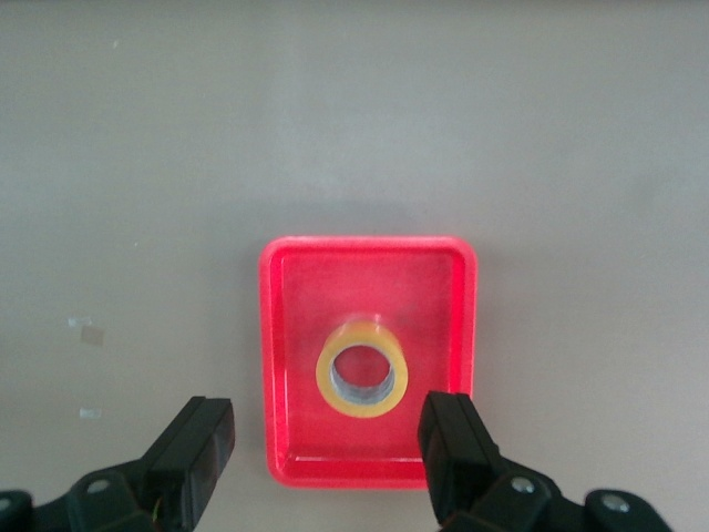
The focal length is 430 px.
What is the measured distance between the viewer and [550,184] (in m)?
0.525

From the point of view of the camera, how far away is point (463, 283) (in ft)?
1.717

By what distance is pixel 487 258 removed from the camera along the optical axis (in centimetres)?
54.0

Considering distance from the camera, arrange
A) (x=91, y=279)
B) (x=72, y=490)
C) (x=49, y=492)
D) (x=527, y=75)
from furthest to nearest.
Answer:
1. (x=49, y=492)
2. (x=91, y=279)
3. (x=527, y=75)
4. (x=72, y=490)

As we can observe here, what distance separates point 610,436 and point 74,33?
2.805 ft

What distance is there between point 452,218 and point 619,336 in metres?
0.266

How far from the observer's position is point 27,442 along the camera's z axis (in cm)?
59.6

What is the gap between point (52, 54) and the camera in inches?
20.56

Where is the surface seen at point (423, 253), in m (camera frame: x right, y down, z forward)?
(0.083, -0.018, 0.540)

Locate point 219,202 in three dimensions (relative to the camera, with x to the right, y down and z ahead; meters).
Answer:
(-0.174, -0.083, 0.541)

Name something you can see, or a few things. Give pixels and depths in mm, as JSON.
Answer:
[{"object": "tape", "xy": [362, 380], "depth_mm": 569}, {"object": "red tray", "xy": [371, 247], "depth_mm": 525}]

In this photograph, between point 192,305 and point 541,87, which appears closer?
point 541,87

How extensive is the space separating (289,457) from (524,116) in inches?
21.01

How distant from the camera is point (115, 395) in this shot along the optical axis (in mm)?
583

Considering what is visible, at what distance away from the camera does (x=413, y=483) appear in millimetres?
562

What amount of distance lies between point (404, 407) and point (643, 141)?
1.462 ft

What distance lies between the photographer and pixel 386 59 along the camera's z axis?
0.511m

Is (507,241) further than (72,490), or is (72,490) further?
(507,241)
